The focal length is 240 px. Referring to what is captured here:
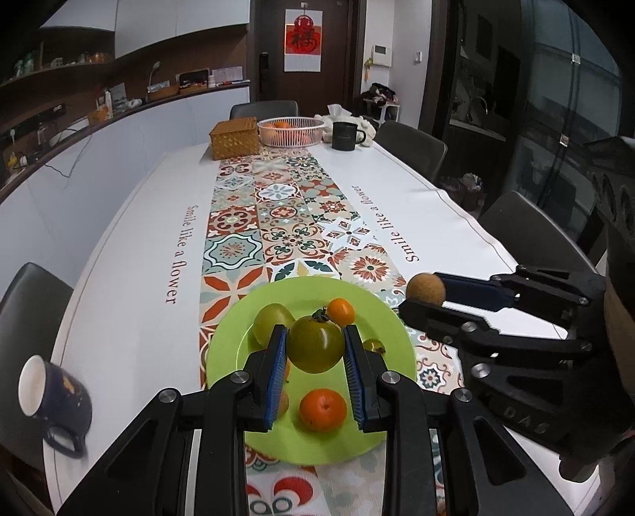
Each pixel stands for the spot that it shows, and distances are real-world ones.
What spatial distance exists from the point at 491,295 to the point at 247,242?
1.171ft

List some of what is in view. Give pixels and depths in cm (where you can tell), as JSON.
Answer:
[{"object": "green tomato", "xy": [316, 343], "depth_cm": 10.1}, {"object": "bigger orange", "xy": [322, 409], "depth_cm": 17.9}, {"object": "small orange", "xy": [341, 310], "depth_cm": 26.2}, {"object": "small green-brown fruit", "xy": [375, 346]}, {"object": "pale green fruit", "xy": [270, 324]}, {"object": "patterned runner", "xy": [278, 222], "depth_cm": 43.3}]

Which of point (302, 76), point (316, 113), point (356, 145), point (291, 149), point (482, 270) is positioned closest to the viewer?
point (482, 270)

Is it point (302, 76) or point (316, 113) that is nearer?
point (302, 76)

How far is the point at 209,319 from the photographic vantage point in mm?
283

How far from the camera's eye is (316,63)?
1.605m

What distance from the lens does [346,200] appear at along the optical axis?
1.654ft

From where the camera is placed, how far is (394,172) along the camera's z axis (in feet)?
2.133

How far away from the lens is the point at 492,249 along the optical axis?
0.411 metres

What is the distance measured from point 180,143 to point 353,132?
1.396 m

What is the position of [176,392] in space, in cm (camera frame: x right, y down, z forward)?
(-4.6, 4.1, 6.4)

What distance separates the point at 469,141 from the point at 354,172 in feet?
6.080

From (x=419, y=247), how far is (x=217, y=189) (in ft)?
1.525

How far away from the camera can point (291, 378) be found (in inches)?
9.11

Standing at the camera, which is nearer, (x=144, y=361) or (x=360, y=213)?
(x=144, y=361)

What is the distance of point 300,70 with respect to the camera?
1.626 meters

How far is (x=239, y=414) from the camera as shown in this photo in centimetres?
6.5

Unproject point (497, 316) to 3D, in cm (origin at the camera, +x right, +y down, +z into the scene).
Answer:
(28.0, 7.1, 29.3)
